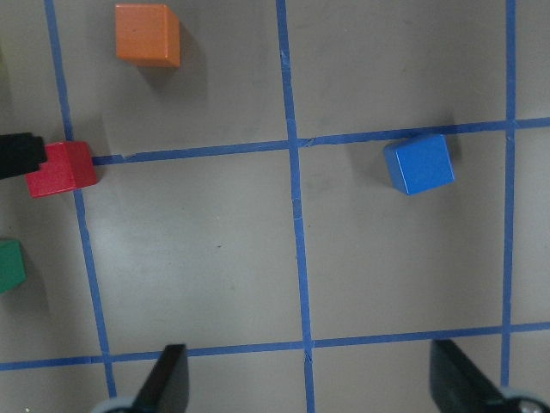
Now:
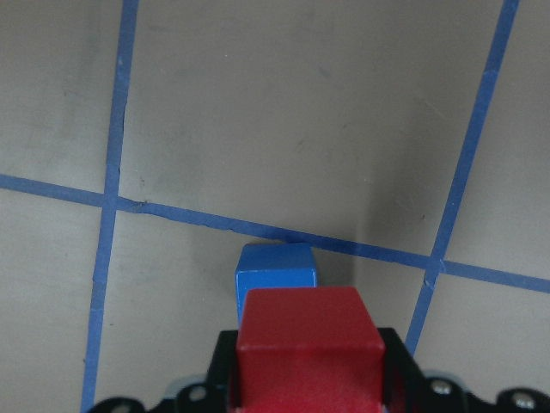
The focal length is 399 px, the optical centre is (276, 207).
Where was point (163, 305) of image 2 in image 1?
[340, 203]
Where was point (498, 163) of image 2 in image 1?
[532, 45]
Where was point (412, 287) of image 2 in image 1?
[499, 144]
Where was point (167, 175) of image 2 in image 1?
[325, 115]
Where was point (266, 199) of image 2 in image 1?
[391, 112]
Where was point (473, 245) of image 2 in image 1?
[532, 104]
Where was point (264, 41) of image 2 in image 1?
[366, 15]
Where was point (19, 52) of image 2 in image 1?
[221, 66]
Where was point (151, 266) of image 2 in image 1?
[327, 178]
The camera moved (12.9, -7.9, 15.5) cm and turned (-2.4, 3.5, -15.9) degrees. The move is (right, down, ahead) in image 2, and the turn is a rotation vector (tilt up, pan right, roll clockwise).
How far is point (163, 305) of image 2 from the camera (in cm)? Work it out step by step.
In image 1: (340, 203)
Lens distortion: small
Corrected for the turn = (340, 203) rotated by (2.4, -3.5, 15.9) degrees = (316, 201)
Shift in x = 316 - 163 = 153 px
Pixels from centre = 316 - 276 = 40 px
Depth = (focal length * move right - pixels from centre * move ahead) / shift = (399 * 12.9 - 40 * 15.5) / 153 = (5147.1 - 620) / 153 = 4527.1 / 153 = 29.6 cm
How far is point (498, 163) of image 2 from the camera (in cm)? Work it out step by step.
In image 1: (532, 45)
Lens distortion: small
Corrected for the turn = (532, 45) rotated by (2.4, -3.5, 15.9) degrees = (538, 104)
Shift in y = 104 - 163 = -59 px
Pixels from centre = 104 - 207 = -103 px
Depth = (focal length * move down - pixels from centre * move ahead) / shift = (399 * (-7.9) - (-103) * 15.5) / (-59) = (-3152.1 - (-1596.5)) / (-59) = -1555.6 / (-59) = 26.4 cm
